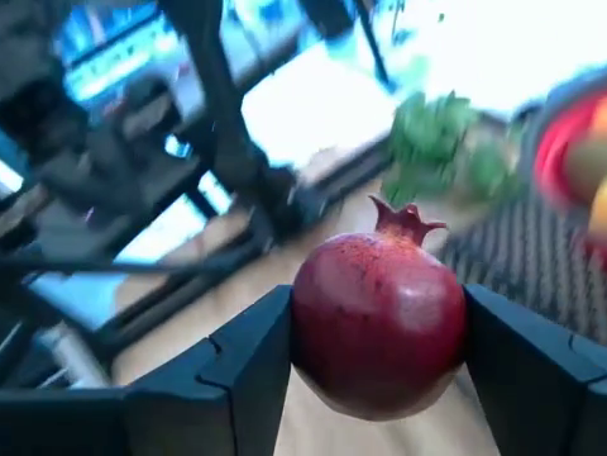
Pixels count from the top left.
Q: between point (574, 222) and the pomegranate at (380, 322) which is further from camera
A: Point (574, 222) lies farther out.
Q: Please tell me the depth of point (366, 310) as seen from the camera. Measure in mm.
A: Estimated at 85 millimeters.
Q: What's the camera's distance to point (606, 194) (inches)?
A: Somewhere near 9.9 inches.
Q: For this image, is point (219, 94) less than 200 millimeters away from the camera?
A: Nope.
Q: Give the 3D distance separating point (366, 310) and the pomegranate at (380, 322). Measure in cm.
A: It's about 0.4 centimeters.
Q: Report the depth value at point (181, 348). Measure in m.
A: Approximately 0.641 meters.
